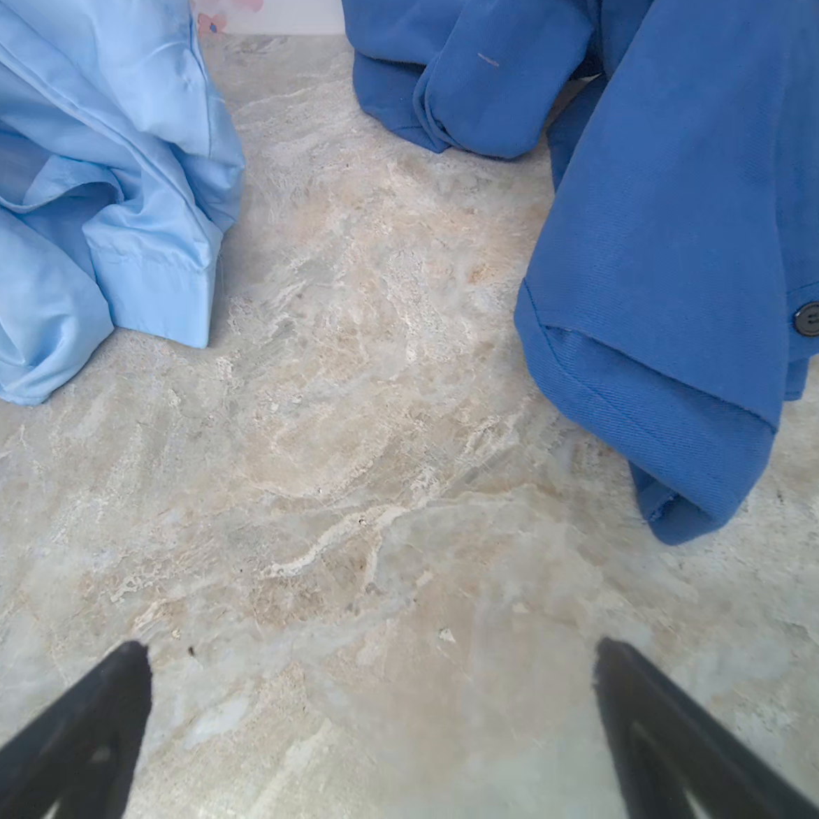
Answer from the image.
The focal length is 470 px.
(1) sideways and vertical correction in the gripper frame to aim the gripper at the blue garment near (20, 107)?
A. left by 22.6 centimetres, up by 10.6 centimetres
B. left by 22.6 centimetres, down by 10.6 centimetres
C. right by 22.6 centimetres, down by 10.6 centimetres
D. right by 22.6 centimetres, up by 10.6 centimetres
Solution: A
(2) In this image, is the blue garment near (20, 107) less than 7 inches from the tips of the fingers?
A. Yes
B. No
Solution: B
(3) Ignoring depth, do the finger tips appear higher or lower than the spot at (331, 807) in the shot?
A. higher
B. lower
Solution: A
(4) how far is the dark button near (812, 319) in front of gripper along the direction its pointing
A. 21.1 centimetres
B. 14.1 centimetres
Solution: A
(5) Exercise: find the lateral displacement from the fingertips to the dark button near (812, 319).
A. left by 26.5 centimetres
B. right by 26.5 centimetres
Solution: B
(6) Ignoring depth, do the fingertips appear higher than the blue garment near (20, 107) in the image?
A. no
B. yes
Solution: A
